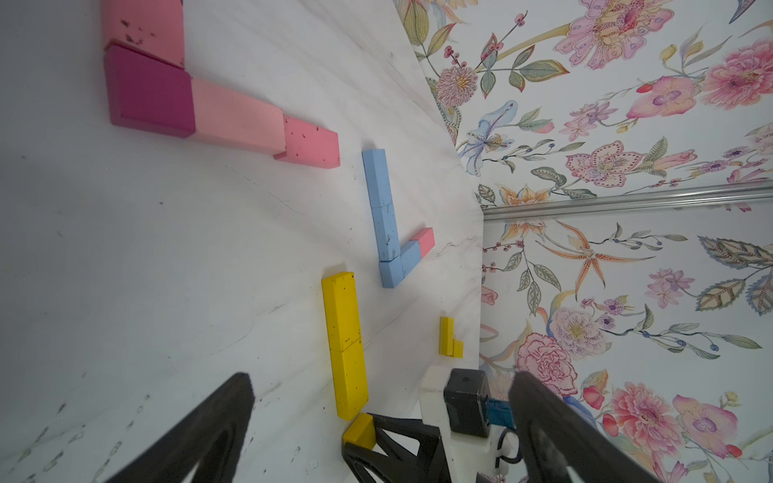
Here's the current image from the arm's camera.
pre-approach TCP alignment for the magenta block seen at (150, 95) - Left by 11.0 cm / up by 8.5 cm
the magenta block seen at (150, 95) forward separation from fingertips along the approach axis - 8.0 cm
